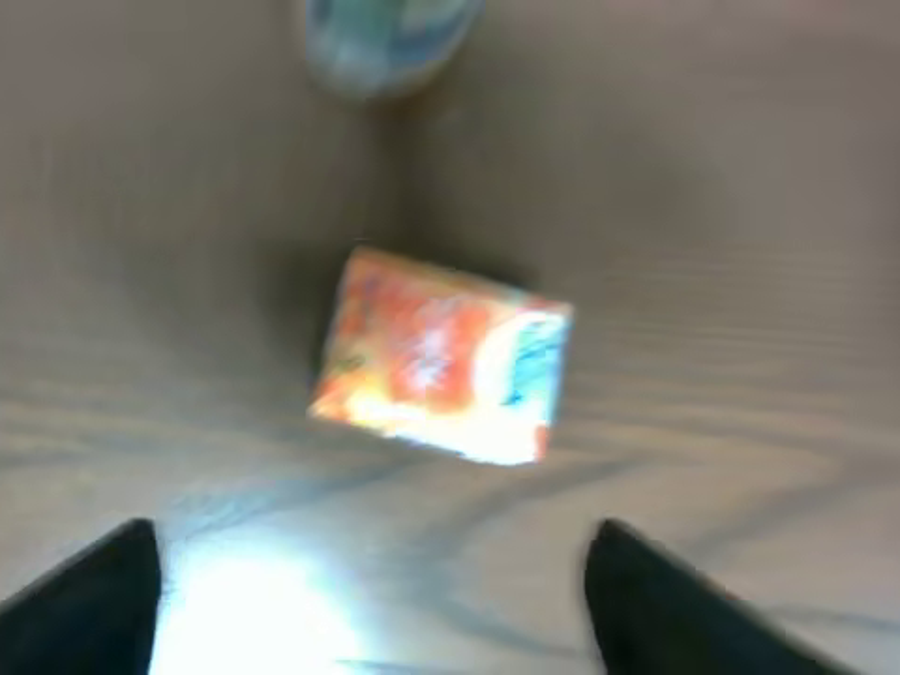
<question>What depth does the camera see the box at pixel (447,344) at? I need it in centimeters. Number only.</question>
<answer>17.8</answer>
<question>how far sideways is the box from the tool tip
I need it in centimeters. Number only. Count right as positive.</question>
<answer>2.3</answer>
